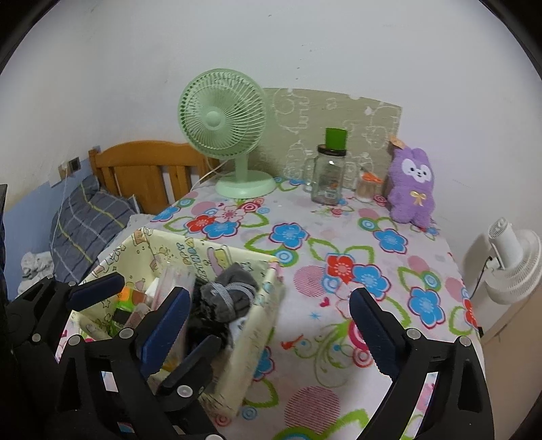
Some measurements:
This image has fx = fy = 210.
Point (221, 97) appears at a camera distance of thirty-five centimetres.
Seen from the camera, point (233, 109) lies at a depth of thirty-six centimetres.
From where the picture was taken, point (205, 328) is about seventeen centimetres away.
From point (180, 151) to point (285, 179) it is forty centimetres.
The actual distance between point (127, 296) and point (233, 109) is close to thirty-seven centimetres.
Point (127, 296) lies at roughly twenty centimetres from the camera.
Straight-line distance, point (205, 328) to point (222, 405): eight centimetres.
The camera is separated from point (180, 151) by sixty-seven centimetres.
